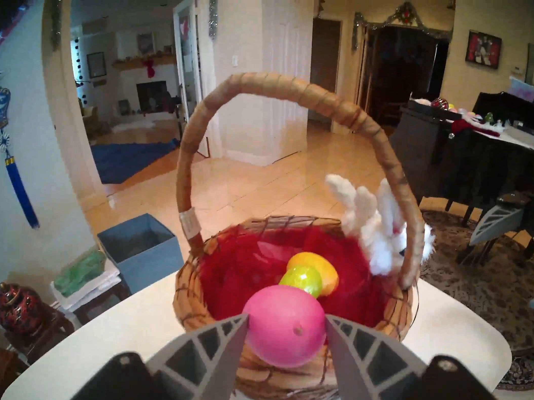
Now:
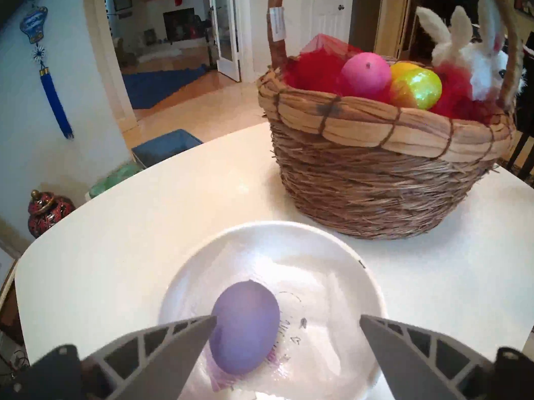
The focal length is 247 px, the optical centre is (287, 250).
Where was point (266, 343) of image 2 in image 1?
out of view
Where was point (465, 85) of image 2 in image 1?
[366, 265]
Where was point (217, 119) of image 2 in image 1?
hidden
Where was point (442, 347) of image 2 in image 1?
on the gripper
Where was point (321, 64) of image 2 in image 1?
[236, 247]
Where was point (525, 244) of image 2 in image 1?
hidden
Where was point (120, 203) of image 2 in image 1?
[70, 361]
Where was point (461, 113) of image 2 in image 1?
[361, 294]
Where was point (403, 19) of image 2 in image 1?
[358, 89]
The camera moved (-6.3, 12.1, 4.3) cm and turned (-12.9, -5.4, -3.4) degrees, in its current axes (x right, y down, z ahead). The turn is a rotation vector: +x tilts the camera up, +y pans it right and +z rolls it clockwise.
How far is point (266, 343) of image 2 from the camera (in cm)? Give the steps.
Same point in image 1: out of view, so can't triangulate
Depth ≈ 13.5 cm
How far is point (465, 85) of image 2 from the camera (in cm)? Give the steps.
Same point in image 1: (366, 265)
Lens distortion: too large to triangulate
Depth ≈ 19.3 cm
